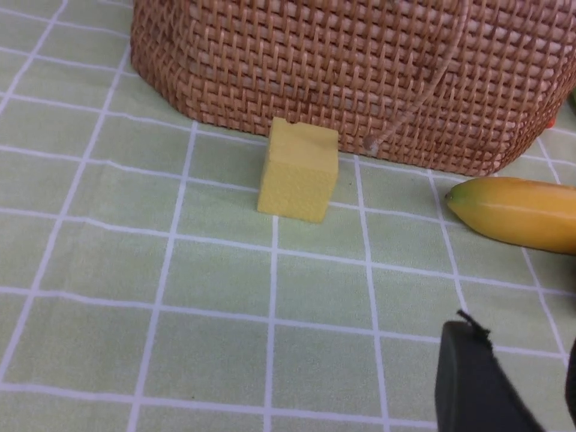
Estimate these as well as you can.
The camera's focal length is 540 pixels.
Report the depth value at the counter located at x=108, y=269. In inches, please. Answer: 8.8 inches.
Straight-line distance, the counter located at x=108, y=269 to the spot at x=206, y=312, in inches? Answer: 1.7 inches.
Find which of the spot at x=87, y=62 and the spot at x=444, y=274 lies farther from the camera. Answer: The spot at x=87, y=62.
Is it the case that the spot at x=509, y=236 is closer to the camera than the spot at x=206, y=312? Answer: Nope.
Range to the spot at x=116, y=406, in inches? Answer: 7.3 inches.
